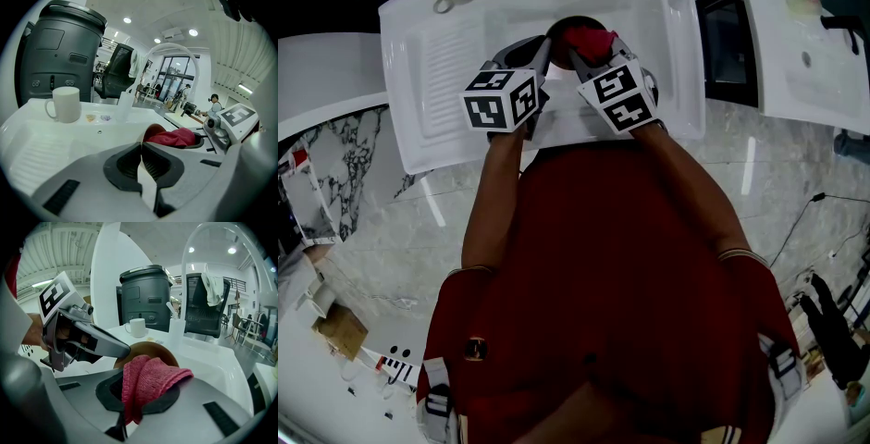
Compare the depth of point (166, 67) and the cloth at (174, 137). Which is farther?
Point (166, 67).
Now find how far point (166, 67) is from the cloth at (174, 137). Roughly is fine.
6.68 meters.
Is point (181, 76) nearer the camera than point (85, 86) is? Reply YES or NO.
NO.
Is the distance from the camera to point (195, 147) greater than the distance to point (79, 124)? Reply YES or NO.
NO.
How far does point (135, 69) lie from the point of view of this shot? Roughly is fine.
0.62 meters.
